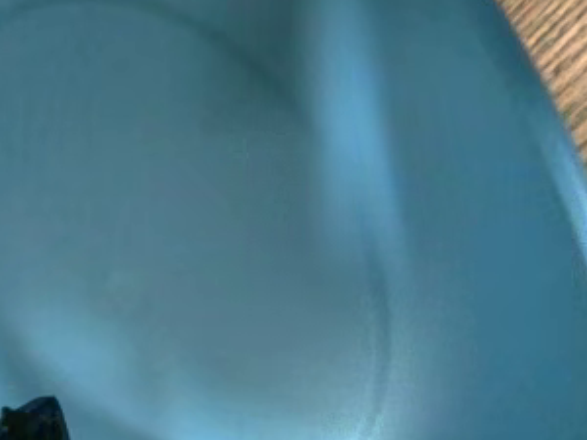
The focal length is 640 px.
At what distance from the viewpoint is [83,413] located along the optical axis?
159mm

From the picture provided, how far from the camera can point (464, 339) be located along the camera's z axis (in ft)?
0.329

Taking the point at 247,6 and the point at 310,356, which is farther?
the point at 310,356

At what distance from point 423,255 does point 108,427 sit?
0.096 m

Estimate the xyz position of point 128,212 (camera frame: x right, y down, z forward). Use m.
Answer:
(-0.033, -0.002, 0.130)

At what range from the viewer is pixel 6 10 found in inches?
4.97

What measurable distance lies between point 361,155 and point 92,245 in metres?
0.067

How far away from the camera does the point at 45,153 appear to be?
135 mm

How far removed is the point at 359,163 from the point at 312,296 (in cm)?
2.8

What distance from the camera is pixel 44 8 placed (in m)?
0.122

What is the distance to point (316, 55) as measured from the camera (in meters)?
0.098

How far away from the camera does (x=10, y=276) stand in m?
0.154

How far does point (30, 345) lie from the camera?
0.523 feet

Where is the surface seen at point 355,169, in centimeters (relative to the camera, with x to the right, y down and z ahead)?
(1.0, -0.8, 10.2)

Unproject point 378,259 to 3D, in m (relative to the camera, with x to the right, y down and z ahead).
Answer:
(0.015, 0.007, 0.106)

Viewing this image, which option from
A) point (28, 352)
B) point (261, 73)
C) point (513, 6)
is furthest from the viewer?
point (28, 352)

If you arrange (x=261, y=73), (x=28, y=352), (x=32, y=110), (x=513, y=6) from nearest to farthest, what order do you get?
(x=513, y=6), (x=261, y=73), (x=32, y=110), (x=28, y=352)

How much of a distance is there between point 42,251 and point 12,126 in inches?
1.12

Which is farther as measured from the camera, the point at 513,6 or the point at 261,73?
the point at 261,73

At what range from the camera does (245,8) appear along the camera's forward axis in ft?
0.332

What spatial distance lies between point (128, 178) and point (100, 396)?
0.190ft

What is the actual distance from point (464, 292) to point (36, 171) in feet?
0.305
